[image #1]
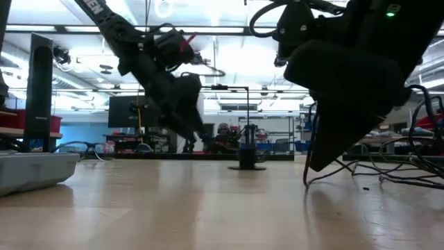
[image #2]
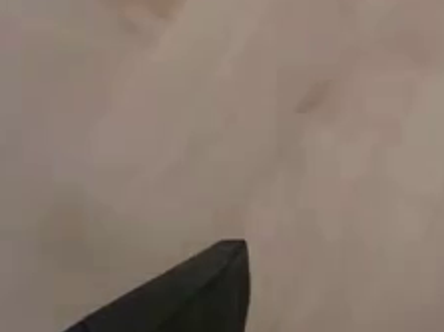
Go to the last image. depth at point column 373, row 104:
0.17 m
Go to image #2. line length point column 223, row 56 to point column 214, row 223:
0.04 m
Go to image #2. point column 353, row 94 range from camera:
0.17 m
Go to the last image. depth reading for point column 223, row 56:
0.17 m
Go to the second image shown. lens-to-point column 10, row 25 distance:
0.18 m
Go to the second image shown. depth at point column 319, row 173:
0.16 m
